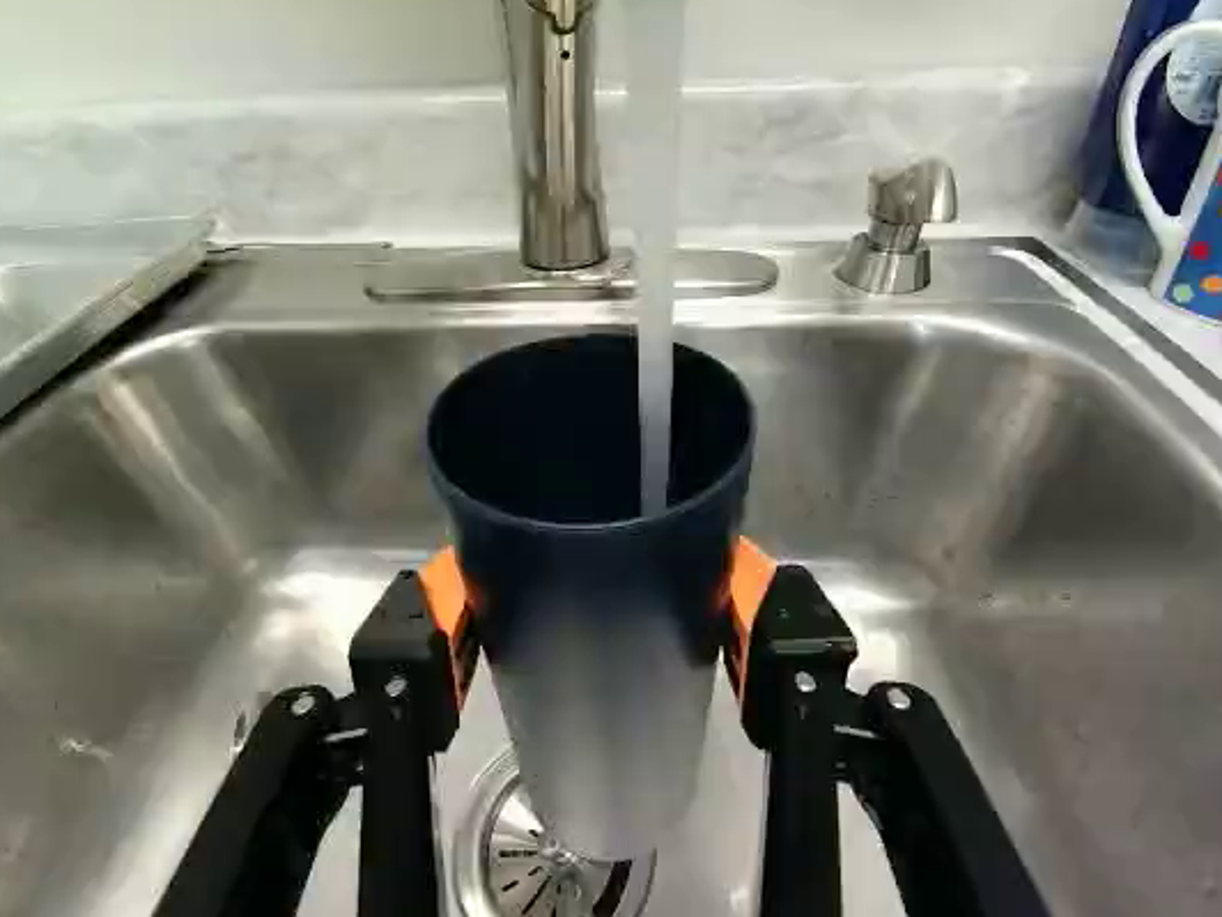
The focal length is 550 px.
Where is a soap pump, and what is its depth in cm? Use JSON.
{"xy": [896, 221], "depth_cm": 30.4}
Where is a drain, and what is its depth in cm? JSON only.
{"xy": [547, 885], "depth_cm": 30.0}
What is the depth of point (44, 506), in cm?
27.9
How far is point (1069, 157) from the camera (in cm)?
36.2
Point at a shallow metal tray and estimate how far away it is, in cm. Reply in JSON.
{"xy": [12, 309], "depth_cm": 40.0}
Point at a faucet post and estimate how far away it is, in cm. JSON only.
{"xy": [552, 127], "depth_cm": 26.5}
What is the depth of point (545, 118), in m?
0.263
